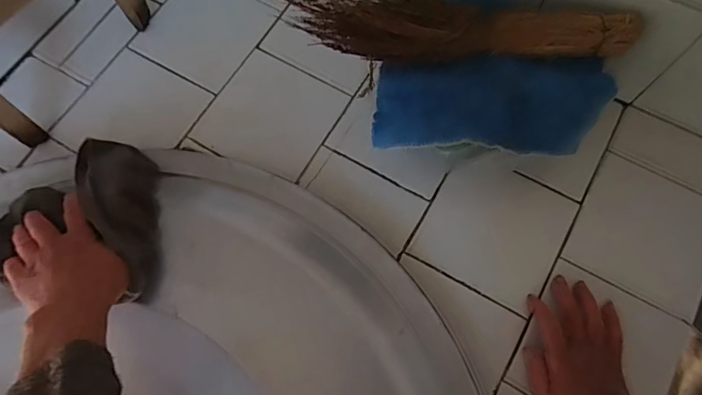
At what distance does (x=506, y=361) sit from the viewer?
46.1 cm

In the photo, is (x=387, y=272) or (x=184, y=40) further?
(x=184, y=40)

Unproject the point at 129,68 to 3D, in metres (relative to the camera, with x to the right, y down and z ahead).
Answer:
(-0.295, -0.173, 0.606)

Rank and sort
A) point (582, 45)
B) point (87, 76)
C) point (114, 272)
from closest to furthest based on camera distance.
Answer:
point (114, 272), point (582, 45), point (87, 76)

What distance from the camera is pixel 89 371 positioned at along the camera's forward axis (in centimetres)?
28.5

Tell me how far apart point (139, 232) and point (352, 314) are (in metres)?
0.22

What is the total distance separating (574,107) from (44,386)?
492 mm

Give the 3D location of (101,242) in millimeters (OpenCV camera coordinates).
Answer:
(-225, 41, 412)

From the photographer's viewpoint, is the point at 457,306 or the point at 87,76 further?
the point at 87,76

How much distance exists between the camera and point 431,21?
445mm

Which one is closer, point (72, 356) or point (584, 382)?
point (72, 356)

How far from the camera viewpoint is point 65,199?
18.47 inches

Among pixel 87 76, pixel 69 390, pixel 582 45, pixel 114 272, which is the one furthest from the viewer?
pixel 87 76

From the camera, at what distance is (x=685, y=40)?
0.45 metres

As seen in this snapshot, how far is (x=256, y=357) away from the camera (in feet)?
1.36

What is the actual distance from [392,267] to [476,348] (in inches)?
4.71

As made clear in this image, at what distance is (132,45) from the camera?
1.996 ft

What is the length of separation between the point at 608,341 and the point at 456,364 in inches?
6.22

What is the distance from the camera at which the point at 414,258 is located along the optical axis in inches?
19.63

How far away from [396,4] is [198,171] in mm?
286

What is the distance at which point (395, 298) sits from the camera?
46.0 cm

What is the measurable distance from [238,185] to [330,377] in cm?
23.1

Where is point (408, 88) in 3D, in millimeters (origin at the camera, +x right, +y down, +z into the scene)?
(62, -115, 470)
